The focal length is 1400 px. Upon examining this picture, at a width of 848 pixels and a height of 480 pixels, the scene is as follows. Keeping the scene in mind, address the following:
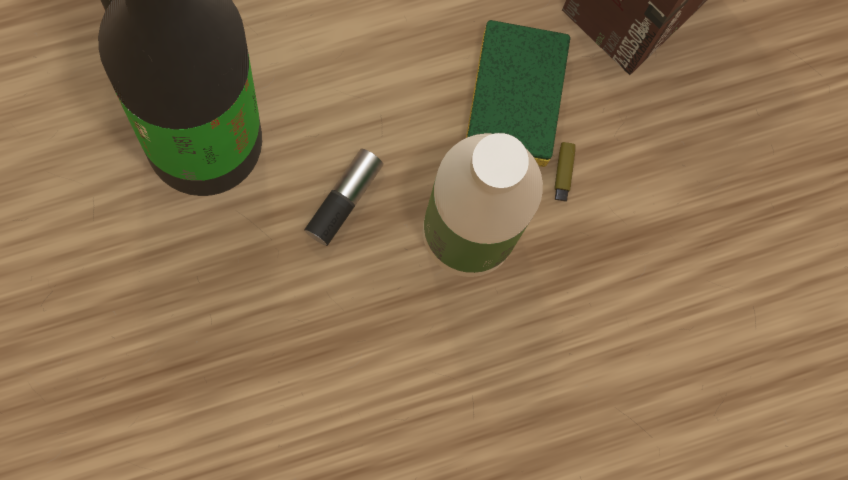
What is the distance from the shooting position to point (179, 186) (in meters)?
0.89

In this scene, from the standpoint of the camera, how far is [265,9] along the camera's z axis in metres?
0.93

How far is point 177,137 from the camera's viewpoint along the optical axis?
30.37 inches

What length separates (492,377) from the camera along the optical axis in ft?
2.92

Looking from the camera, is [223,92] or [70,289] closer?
[223,92]

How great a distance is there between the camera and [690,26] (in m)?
0.95

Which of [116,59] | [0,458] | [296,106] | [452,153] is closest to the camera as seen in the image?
[116,59]

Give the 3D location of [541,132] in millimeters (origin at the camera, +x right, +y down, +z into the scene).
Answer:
(76, -69, 901)

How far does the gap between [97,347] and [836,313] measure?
1.562 feet

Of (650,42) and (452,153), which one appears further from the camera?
(650,42)

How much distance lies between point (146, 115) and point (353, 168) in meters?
0.19

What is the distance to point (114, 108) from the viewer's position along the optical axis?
0.91 meters

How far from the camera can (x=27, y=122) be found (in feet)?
2.97

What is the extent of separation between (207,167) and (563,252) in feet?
0.78

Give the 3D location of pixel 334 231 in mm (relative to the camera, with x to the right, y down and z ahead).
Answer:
(-57, -5, 890)

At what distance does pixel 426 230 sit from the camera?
0.88 metres

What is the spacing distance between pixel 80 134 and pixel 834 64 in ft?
1.66

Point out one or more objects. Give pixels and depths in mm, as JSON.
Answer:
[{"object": "bottle", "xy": [481, 203], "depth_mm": 765}, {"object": "sponge", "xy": [520, 86], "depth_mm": 907}]
